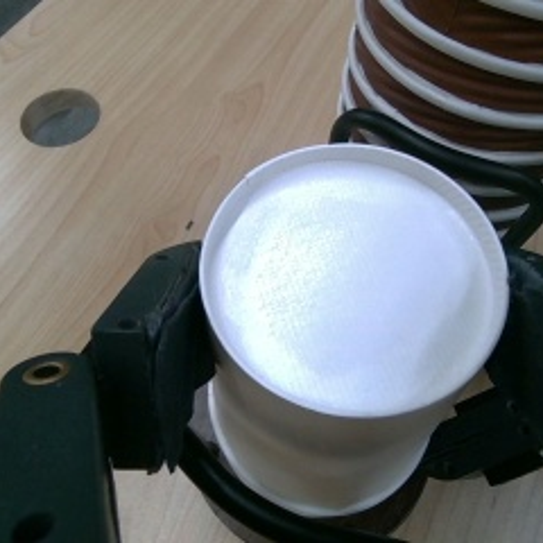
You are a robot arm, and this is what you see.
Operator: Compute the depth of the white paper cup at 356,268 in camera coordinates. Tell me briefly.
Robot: 3.6 in, roughly.
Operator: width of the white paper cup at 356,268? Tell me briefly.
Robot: Around 1.9 in, I'd say.
